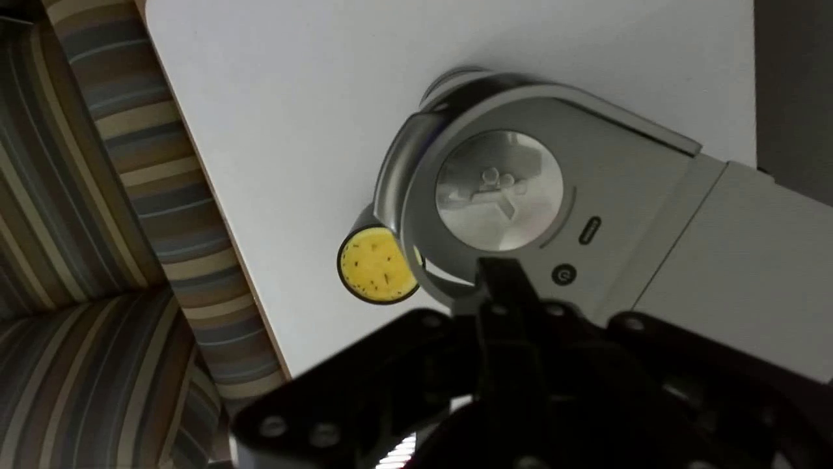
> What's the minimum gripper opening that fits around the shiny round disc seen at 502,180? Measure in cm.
Best guess: 6.0 cm.
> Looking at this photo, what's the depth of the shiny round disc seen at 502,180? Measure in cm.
The shiny round disc seen at 502,180 sits about 22.5 cm away.
